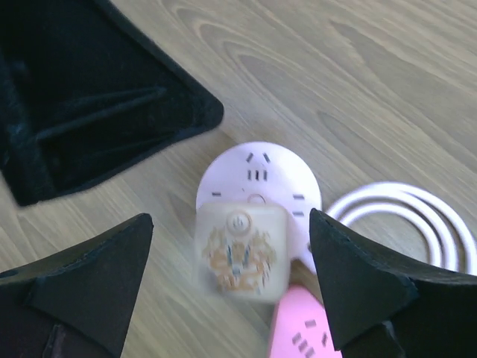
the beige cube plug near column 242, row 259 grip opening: 5.4 centimeters
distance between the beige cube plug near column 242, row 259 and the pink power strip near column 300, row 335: 8.4 centimeters
